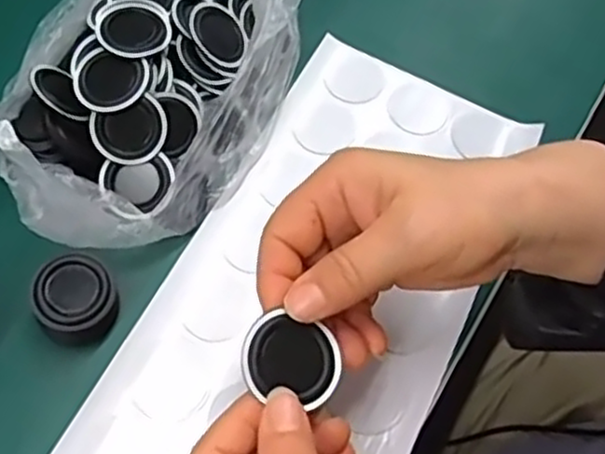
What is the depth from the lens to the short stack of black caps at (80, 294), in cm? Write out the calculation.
Edge pixels: (74, 253), (74, 346)
Physical span parallel to the image plane ≈ 4.5 cm
Span in pixels = 346 − 253 = 93 px
Focal length ≈ 730 px
Depth = focal length × physical span ÷ span in pixels = 730 × 4.5 ÷ 93 = 35.3 cm
